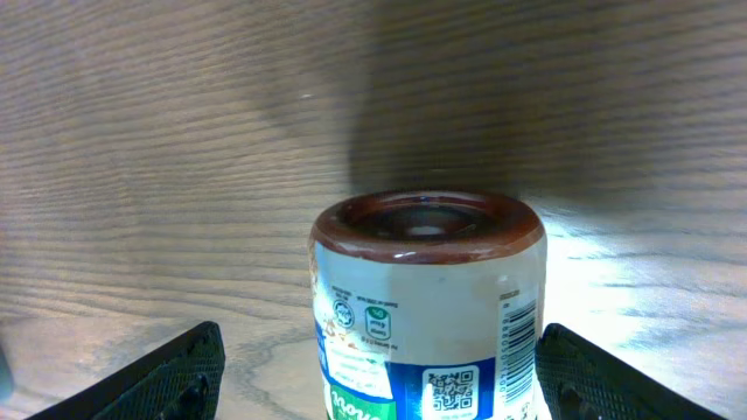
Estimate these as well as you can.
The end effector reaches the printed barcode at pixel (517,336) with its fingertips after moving 0.033 m right, 0.008 m up and 0.005 m back.
